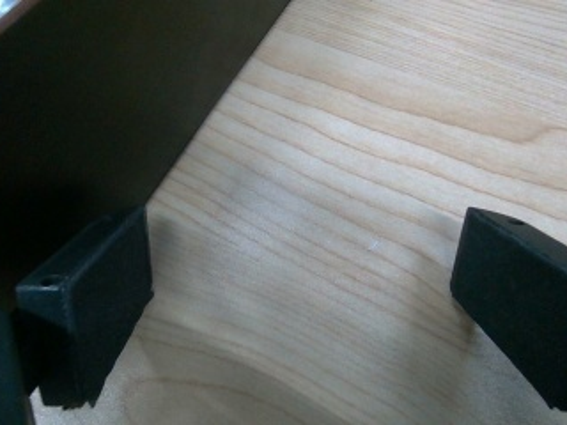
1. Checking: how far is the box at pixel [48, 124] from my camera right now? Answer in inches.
~2.5 inches.
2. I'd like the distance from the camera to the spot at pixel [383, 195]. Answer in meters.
~0.115 meters.
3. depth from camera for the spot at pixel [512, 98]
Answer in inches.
~5.3 inches.
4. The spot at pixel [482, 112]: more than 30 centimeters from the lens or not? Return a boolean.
False
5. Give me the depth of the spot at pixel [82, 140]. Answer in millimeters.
~74 millimeters.
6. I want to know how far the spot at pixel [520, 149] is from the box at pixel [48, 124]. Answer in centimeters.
~13.0 centimeters.
